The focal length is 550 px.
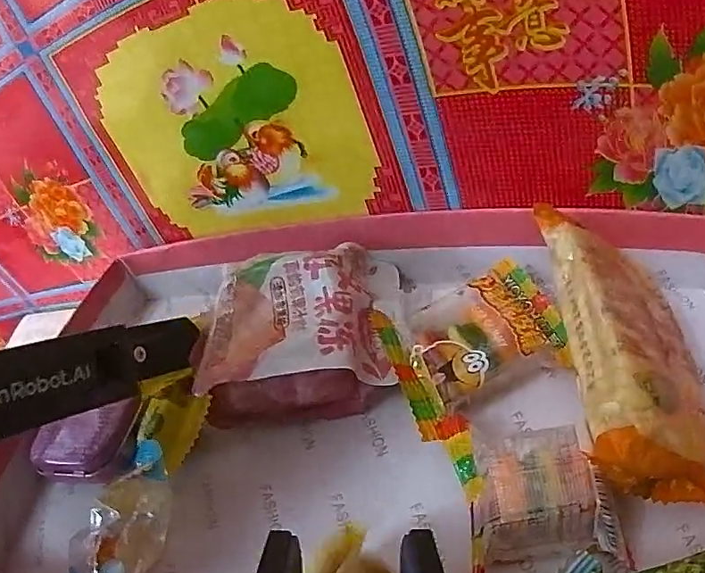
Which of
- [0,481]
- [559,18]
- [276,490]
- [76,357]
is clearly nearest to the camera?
[76,357]

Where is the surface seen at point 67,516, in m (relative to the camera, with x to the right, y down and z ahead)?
(-0.119, 0.089, 0.190)

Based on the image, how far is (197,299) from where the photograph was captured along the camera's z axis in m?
0.27

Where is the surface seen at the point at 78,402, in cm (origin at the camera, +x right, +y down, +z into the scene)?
(-6.6, 2.6, 11.9)

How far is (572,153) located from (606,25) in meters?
0.05

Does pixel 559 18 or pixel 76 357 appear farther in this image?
pixel 559 18

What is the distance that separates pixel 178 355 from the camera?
0.19 m

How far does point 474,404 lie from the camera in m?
0.16

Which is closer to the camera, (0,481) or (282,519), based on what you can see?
(282,519)

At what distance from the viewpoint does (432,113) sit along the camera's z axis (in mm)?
179

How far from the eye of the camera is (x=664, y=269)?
0.590 feet

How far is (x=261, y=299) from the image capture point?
0.20m

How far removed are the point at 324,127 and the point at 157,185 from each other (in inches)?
3.44

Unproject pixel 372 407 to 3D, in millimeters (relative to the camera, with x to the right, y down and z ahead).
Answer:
(7, 41, 183)

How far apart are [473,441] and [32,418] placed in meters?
0.11

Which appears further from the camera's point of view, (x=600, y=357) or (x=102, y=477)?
(x=102, y=477)

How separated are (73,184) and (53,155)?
1.9 cm

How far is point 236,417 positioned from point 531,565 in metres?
0.11

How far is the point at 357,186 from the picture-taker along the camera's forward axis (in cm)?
21.0

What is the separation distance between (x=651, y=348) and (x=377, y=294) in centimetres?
10.0

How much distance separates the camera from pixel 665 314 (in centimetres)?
15.0

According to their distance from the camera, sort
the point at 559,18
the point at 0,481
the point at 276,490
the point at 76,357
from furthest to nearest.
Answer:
the point at 0,481 → the point at 276,490 → the point at 559,18 → the point at 76,357

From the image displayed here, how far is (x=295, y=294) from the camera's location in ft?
0.64
